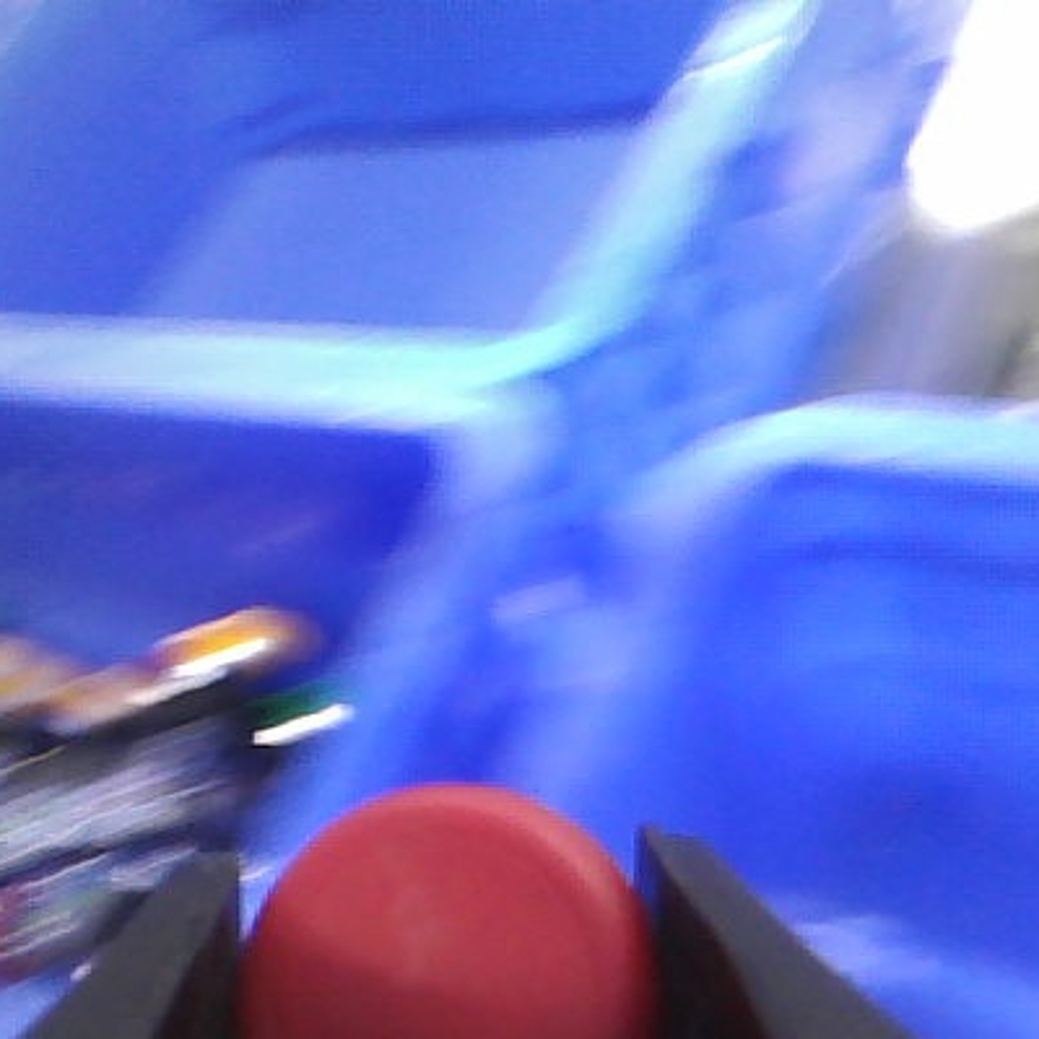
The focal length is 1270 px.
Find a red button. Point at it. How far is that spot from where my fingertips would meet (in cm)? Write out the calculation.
Where the fingertips would meet: pixel (441, 942), depth ~ 11.7 cm
Red button: pixel (450, 993), depth ~ 9.9 cm
Ahead = object depth - fingertip depth = 9.9 - 11.7 = -1.8 cm
Right of the fingertips ~ 0.1 cm
Down from the fingertips ~ -0.1 cm
Total distance = sqrt(ahead**2 + right**2 + down**2) = sqrt((-1.8)**2 + 0.1**2 + (-0.1)**2) = 1.8 cm
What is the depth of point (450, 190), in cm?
61.3
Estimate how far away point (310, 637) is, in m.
0.436
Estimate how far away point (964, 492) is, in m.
0.235
